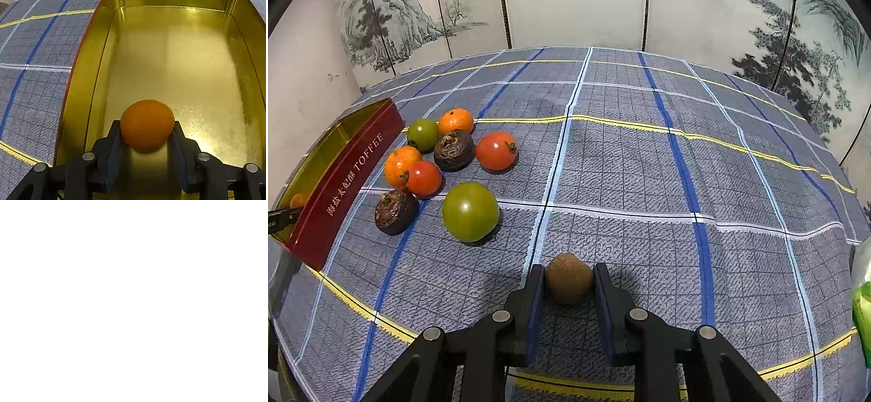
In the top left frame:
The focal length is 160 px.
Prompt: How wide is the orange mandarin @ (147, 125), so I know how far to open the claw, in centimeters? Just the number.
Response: 3.6

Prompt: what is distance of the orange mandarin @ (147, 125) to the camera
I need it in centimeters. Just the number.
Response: 9.7

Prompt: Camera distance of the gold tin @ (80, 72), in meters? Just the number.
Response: 0.120

